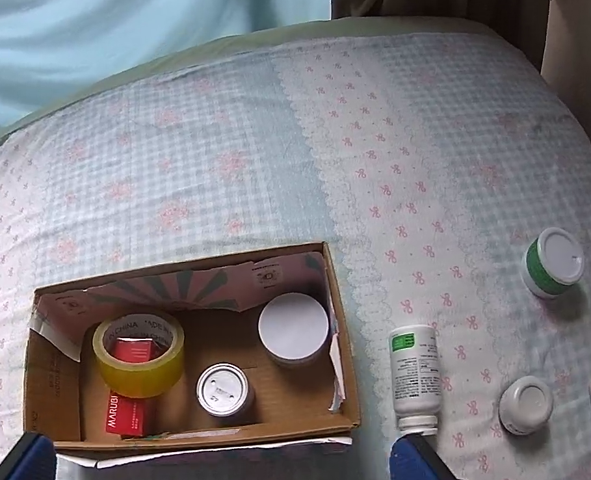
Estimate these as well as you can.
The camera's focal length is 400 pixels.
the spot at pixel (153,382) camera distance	346 mm
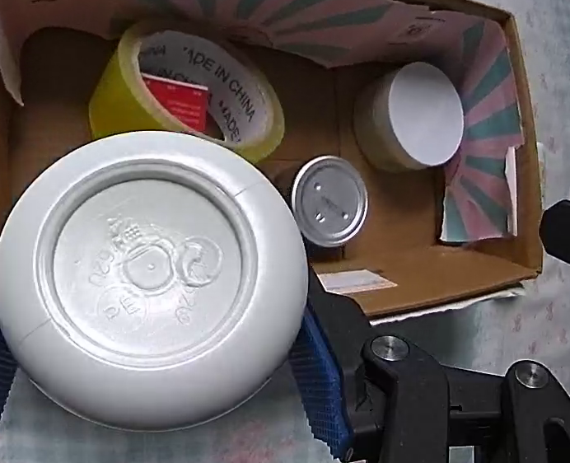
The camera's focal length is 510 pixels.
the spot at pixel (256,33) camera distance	289 mm
